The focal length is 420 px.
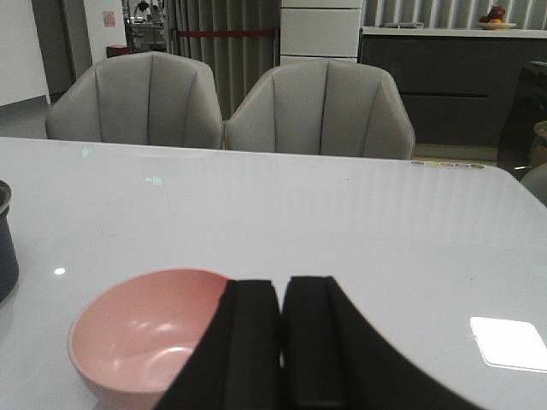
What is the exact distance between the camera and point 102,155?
90.3cm

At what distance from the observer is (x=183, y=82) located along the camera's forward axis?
115.4cm

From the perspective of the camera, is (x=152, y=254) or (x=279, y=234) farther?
(x=279, y=234)

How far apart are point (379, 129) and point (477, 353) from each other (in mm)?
759

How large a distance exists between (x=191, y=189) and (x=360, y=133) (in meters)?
0.56

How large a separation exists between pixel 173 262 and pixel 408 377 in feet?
1.54

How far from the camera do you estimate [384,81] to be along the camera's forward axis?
43.11 inches

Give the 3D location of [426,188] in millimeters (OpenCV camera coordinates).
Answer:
(262, -14, 737)

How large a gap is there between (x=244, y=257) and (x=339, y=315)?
44.0cm

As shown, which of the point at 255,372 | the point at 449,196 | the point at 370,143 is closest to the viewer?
the point at 255,372

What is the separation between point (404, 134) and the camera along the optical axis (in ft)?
3.31

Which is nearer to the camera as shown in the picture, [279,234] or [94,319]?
[94,319]

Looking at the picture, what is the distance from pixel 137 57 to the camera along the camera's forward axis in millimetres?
1185

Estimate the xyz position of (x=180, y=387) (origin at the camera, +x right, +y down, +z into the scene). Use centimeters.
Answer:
(-1.7, 3.4, 7.4)

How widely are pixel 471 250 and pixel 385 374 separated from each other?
1.718 ft

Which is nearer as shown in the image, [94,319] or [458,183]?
[94,319]

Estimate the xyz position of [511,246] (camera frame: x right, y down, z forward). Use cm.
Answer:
(30.8, 6.6, 55.4)

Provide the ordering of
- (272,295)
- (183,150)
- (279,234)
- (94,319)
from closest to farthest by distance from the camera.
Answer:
(272,295) < (94,319) < (279,234) < (183,150)

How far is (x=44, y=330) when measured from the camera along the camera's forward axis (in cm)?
40.4

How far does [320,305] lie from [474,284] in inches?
17.16

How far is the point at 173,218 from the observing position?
0.63 metres

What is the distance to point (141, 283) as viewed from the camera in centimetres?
38.1

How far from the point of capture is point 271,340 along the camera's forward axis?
0.09 meters
